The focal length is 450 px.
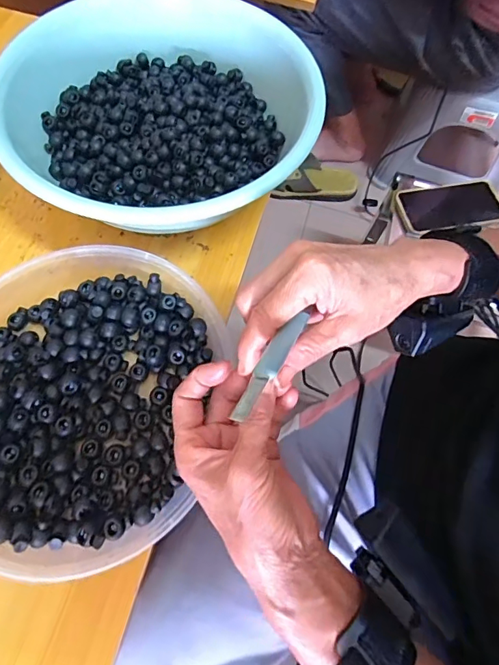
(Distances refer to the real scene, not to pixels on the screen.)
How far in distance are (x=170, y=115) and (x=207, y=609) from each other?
40.8 centimetres

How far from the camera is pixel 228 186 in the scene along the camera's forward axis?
396mm

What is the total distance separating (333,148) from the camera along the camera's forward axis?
1057 mm

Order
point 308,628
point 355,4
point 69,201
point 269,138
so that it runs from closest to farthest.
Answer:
point 308,628
point 69,201
point 269,138
point 355,4

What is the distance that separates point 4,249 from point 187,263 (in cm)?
17.3

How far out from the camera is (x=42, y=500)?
332 mm

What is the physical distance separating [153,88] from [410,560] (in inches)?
17.82

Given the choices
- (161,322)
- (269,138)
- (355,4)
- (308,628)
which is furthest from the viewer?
(355,4)

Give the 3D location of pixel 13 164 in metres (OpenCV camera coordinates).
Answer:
(-0.188, -0.135, 0.336)

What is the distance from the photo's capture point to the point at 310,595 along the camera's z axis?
271 mm

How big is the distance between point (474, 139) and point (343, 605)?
1055mm

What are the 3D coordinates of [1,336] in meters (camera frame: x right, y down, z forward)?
(-0.204, -0.001, 0.374)

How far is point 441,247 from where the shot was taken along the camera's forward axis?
0.299 metres

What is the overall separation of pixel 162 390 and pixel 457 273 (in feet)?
0.764

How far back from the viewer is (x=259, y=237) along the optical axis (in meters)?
0.992

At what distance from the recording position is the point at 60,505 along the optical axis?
0.343m

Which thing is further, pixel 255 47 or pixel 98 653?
pixel 255 47

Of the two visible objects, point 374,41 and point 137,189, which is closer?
point 137,189

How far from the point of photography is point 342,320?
0.276 metres

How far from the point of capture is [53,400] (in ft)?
1.177

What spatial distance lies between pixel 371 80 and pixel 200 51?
32.03 inches

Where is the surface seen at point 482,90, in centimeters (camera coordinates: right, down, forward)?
(43.7, -45.6, 78.1)
